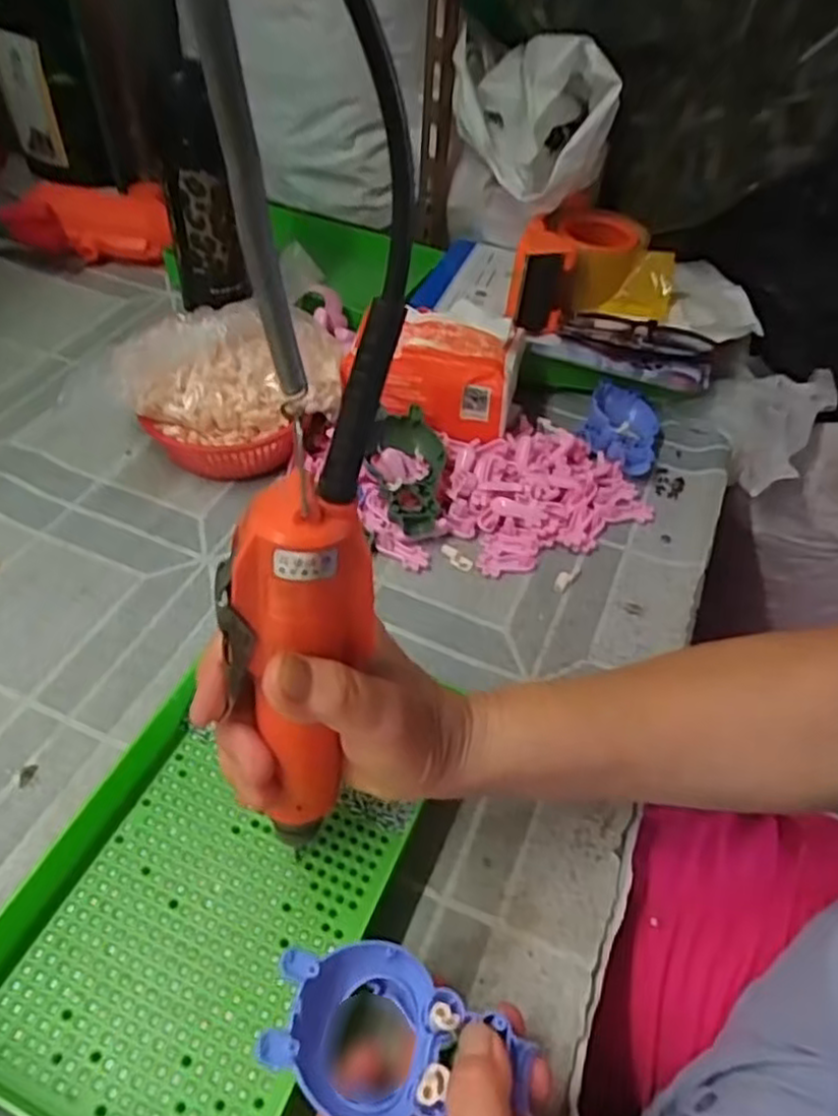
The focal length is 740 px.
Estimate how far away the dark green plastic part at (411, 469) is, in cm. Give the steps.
Edge pixels: (417, 407), (403, 531)
Real size: about 8.9 cm
Size in the image = sqrt((417 - 403)^2 + (531 - 407)^2) = 125 px
Depth = focal length * real size / size in the image = 740 * 8.9 / 125 = 52.7 cm
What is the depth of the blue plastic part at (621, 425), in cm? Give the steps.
Edge pixels: (634, 390), (611, 461)
Real size: about 6.0 cm
Size in the image = sqrt((634 - 611)^2 + (461 - 390)^2) = 75 px
Depth = focal length * real size / size in the image = 740 * 6.0 / 75 = 59.2 cm
